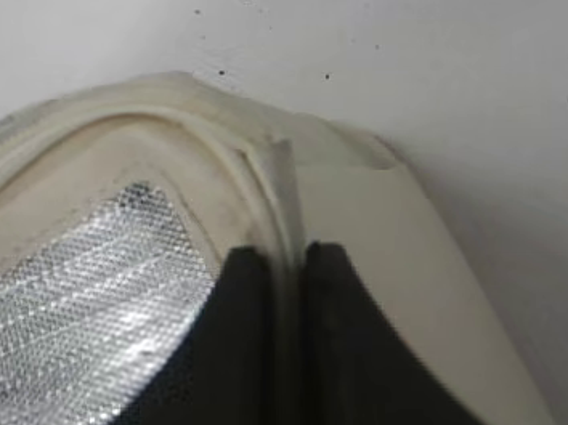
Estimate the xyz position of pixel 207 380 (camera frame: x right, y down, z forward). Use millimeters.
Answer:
(-8, 17, 83)

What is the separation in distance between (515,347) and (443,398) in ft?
0.508

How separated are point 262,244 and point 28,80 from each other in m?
0.194

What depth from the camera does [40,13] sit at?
280 millimetres

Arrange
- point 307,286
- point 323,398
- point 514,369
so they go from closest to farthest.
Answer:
point 323,398 → point 307,286 → point 514,369

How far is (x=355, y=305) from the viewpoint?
9.8 centimetres

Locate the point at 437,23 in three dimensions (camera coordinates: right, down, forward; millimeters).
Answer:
(45, -56, 227)

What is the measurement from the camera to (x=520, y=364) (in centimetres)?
22.4

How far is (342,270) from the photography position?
108 millimetres

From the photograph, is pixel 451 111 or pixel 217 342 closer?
pixel 217 342

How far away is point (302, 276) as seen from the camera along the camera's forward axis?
0.356ft

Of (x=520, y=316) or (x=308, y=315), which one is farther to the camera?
(x=520, y=316)

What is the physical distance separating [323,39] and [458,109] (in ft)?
0.156

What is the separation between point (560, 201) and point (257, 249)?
0.425 feet

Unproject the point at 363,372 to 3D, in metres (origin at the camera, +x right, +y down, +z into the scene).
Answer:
(0.008, 0.017, 0.084)

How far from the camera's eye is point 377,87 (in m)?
0.235

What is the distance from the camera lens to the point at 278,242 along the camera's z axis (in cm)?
11.8

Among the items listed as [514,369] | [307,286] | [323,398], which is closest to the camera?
[323,398]

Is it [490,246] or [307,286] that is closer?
[307,286]

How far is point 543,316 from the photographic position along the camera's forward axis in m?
0.222

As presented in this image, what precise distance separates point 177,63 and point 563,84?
0.402 ft

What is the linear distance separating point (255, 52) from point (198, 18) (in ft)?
0.080

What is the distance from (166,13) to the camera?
0.855 feet
